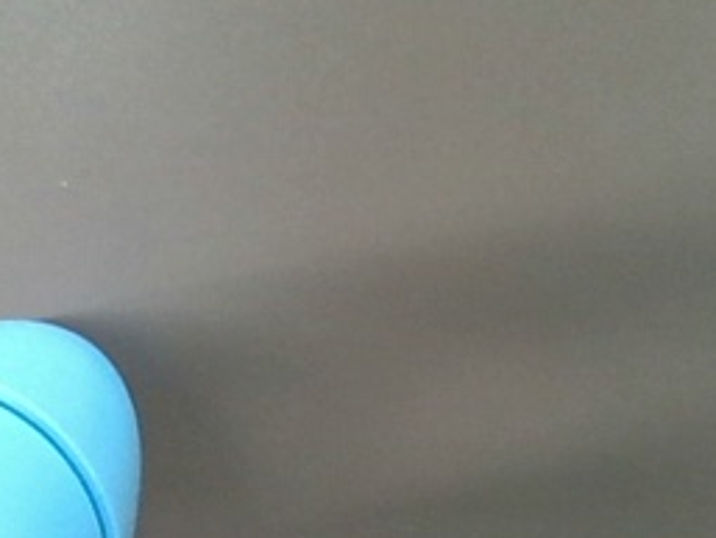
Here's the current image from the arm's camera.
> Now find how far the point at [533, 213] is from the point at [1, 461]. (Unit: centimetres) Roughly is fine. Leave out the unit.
17
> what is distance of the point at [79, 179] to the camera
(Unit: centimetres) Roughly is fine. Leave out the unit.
29
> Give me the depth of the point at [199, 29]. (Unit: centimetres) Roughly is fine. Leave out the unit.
28
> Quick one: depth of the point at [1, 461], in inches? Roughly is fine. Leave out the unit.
7
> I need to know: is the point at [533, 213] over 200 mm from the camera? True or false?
true
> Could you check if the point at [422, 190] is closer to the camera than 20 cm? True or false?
false
